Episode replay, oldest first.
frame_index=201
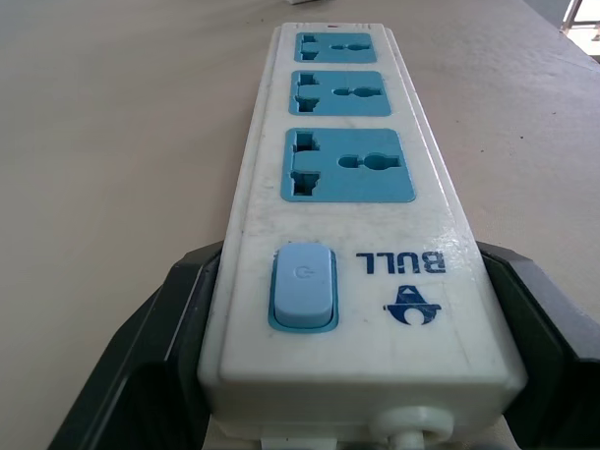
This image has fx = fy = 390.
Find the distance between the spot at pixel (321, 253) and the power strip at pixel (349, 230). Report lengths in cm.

1.2

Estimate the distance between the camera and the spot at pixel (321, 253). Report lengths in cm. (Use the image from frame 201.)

7.8

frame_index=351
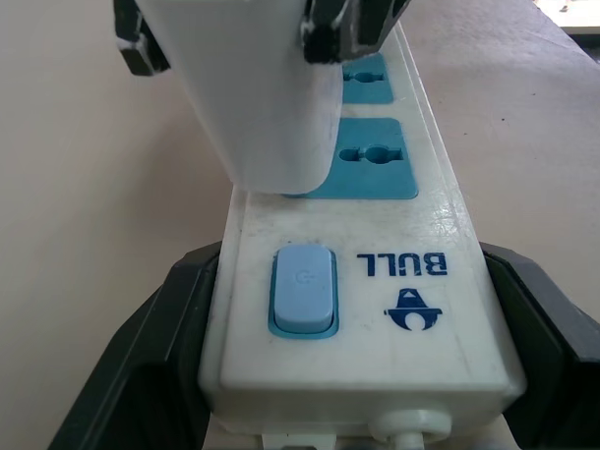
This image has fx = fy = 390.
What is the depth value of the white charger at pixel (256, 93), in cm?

6.0

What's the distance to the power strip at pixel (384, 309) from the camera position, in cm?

7.5

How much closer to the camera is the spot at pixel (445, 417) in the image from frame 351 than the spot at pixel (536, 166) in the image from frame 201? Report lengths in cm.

8.5

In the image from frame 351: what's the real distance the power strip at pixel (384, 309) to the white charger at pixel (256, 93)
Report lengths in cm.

4.6

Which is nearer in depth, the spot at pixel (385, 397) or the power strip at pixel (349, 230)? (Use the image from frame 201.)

spot at pixel (385, 397)

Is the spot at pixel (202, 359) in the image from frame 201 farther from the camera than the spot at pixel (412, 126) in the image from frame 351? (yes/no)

no

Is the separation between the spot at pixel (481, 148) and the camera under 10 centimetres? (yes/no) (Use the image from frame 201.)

no

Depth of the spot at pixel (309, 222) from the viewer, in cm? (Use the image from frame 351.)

9.0

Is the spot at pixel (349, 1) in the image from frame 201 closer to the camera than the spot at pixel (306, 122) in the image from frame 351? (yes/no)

no

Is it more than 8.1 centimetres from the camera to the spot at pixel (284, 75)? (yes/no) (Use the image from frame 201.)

yes

